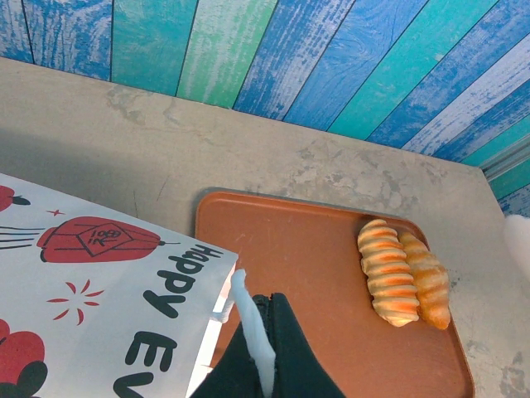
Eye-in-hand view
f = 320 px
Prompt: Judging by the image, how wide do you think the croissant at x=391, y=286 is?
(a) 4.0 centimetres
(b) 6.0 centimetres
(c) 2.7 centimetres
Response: (b) 6.0 centimetres

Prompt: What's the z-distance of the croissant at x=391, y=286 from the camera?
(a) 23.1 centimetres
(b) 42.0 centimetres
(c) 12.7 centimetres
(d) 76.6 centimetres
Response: (b) 42.0 centimetres

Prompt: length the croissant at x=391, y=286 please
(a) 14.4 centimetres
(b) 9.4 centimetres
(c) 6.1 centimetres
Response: (a) 14.4 centimetres

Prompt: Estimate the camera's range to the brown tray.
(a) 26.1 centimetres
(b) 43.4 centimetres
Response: (b) 43.4 centimetres

